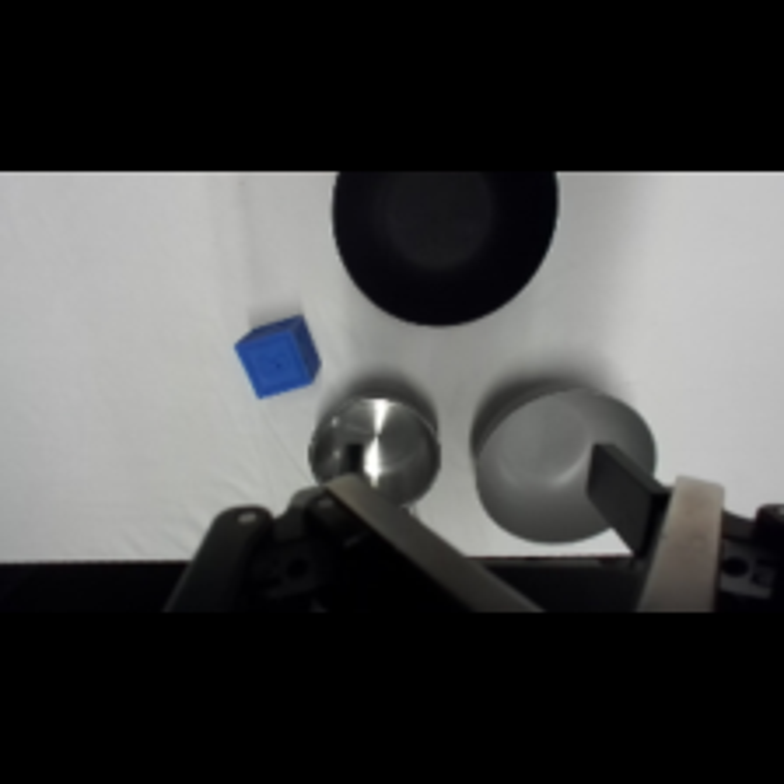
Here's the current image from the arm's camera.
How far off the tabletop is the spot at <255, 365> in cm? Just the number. 4.8
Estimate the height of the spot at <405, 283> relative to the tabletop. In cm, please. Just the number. 2.1
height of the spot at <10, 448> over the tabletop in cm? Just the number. 0.0
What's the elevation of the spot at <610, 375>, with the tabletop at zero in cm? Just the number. 0.0
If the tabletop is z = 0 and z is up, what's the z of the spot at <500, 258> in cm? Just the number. 2.2
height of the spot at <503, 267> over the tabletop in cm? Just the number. 3.1
